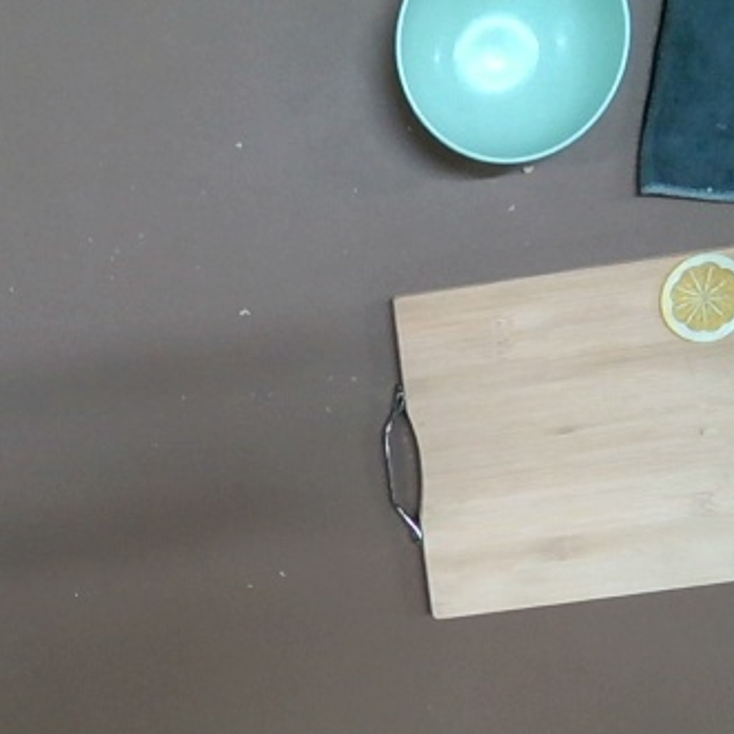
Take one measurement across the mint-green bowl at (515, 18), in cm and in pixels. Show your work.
Physical size: about 13.2 cm
Edge pixels: (398, 38), (628, 38)
Size in the image = 628 - 398 = 230 px
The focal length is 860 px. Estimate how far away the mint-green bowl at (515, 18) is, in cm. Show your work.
Distance from the camera = focal length * physical size / size in the image = 860 * 13.2 / 230 = 49.4 cm
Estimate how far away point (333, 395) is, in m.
0.595
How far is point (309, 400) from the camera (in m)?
0.597
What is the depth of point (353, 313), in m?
0.580
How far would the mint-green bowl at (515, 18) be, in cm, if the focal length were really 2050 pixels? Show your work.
Distance from the camera = focal length * physical size / size in the image = 2050 * 13.2 / 230 = 117.7 cm
